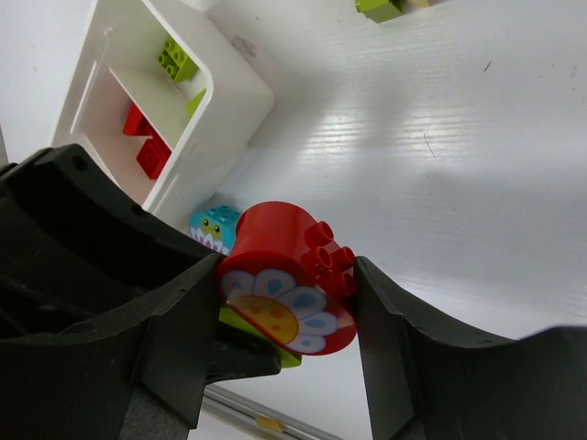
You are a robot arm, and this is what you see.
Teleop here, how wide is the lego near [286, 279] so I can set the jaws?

Approximately 4.9 cm.

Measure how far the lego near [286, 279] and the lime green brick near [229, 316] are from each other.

Approximately 3.5 cm.

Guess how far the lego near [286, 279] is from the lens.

Approximately 12.7 cm.

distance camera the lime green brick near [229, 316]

Approximately 14.5 cm.

